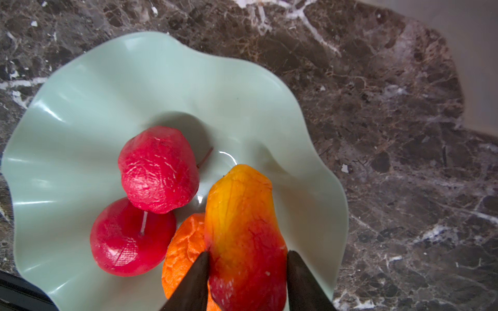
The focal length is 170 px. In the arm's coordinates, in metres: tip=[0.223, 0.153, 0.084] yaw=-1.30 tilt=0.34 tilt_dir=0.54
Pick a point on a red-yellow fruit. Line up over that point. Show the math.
Red-yellow fruit: at (239, 210)
Going straight down, the gripper lands at: (247, 258)
Offset right in the picture ≈ -0.003 m
Offset up in the picture ≈ 0.029 m
Picture right, in the arm's axes = (cos(yaw), sin(yaw)) = (cos(-1.30), sin(-1.30)) = (0.267, -0.964)
Picture up, in the arm's axes = (-sin(yaw), cos(yaw)) = (0.964, 0.267)
Move = offset right × picture right + offset up × picture up = -0.003 × (0.267, -0.964) + 0.029 × (0.964, 0.267) = (0.027, 0.011) m
New position = tip + move = (0.223, 0.153) + (0.027, 0.011) = (0.250, 0.164) m
Distance to move = √(0.027² + 0.011²) = 0.029 m
Lined up before moving (within 0.02 m)? 0.029 ≥ 0.02, so no
